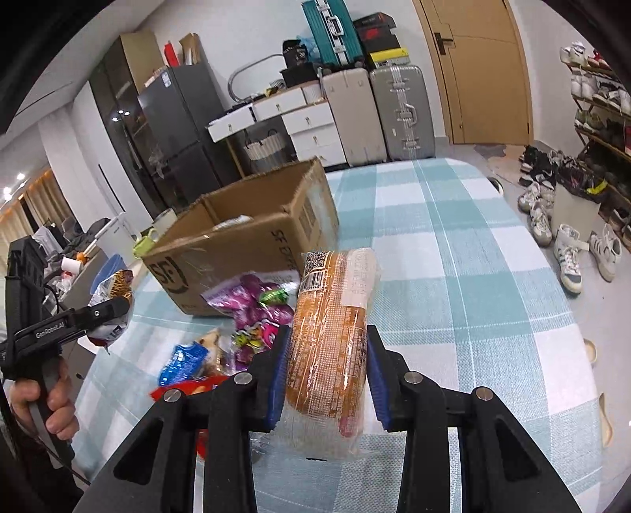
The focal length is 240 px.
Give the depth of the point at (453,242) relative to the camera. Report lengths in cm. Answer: Roughly 28.9 cm from the viewpoint.
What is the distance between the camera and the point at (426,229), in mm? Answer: Around 324 mm.
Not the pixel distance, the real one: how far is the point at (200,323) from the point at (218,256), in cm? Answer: I get 14.9 cm.
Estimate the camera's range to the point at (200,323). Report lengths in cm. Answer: Around 31.5 cm.
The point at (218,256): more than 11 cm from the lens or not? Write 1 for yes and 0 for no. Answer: 1
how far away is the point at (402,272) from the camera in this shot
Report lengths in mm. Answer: It's about 280 mm away.
